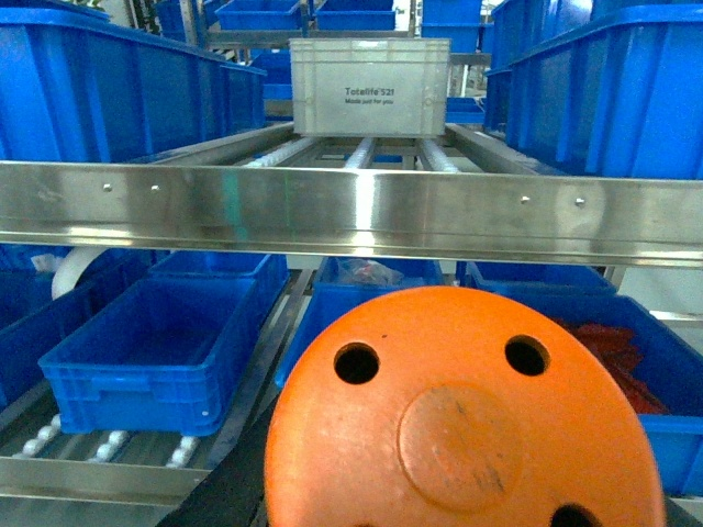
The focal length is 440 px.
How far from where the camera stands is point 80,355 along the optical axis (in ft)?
3.010

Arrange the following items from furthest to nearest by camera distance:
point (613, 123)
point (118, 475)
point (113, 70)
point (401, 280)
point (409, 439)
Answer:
1. point (401, 280)
2. point (118, 475)
3. point (113, 70)
4. point (613, 123)
5. point (409, 439)

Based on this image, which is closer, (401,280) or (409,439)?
(409,439)

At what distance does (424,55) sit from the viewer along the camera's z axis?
1.030 meters

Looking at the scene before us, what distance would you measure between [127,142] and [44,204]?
128 mm

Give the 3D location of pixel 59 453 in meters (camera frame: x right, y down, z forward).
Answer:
(-0.587, 0.354, 0.864)

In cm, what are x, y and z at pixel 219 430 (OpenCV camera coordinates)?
(-28.3, 31.9, 89.4)

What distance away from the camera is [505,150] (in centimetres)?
68.5

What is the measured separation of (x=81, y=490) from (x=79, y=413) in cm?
13.8

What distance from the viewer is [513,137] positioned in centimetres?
82.6

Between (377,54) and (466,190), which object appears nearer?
(466,190)

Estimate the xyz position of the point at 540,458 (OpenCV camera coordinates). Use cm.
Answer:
(2.8, 2.9, 6.9)

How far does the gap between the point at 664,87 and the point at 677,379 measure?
0.721 m

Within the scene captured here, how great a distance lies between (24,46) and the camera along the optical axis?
0.456 m

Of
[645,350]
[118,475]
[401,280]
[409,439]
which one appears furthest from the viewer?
[401,280]

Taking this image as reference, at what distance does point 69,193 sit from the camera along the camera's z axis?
50.7cm

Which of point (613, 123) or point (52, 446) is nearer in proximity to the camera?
point (613, 123)

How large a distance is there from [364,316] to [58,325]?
123.1 centimetres

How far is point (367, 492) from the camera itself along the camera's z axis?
6.8 centimetres

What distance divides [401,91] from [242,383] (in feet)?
2.587

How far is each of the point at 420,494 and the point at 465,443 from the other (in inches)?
0.42

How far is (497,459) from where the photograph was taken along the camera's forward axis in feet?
0.227

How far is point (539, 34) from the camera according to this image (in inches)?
34.07
